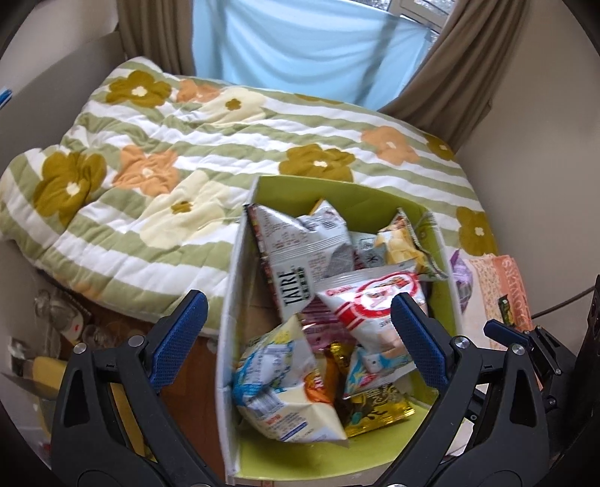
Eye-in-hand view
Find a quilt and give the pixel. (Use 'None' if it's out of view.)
(x=150, y=150)
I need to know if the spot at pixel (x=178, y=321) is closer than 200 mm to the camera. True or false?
True.
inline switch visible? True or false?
False.
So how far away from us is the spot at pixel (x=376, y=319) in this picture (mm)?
177 mm or so.
